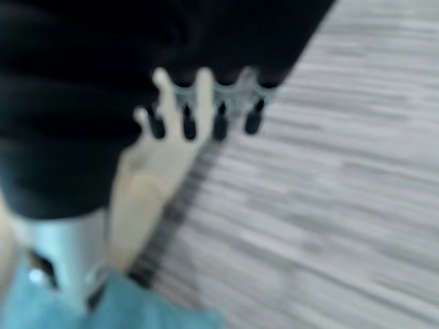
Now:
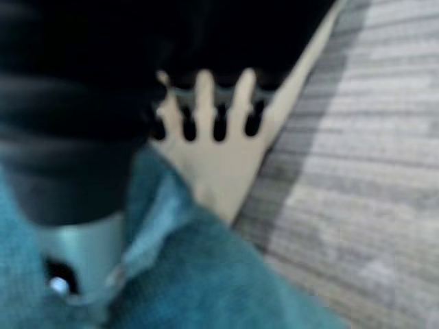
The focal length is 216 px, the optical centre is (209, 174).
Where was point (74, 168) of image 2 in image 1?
on the gripper
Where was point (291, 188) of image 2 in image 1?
[177, 227]
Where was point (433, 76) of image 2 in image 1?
[260, 168]
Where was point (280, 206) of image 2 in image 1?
[169, 238]
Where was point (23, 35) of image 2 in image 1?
on the gripper
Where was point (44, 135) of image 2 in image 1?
on the gripper
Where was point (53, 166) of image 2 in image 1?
on the gripper
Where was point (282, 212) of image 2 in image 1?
[170, 243]
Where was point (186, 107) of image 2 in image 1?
on the gripper
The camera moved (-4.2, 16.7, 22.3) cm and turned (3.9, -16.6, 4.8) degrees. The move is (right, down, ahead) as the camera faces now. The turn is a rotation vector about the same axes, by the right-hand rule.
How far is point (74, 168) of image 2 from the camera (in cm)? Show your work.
In image 1: it moves with the camera, so can't triangulate
Depth by eye ≈ 6.1 cm
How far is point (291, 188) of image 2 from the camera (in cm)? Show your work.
In image 1: (177, 227)
Lens distortion: small
Corrected for the turn = (177, 227) rotated by (-3.9, 16.6, -4.8) degrees = (245, 243)
Parallax in y = 243 - 188 = 55 px
Pixels from centre = 243 - 174 = 69 px
Depth = (focal length · move down - pixels from centre · move ahead) / parallax = (216 · 16.7 - 69 · 22.3) / 55 = (3607.2 - 1538.7) / 55 = 2068.5 / 55 = 37.6 cm
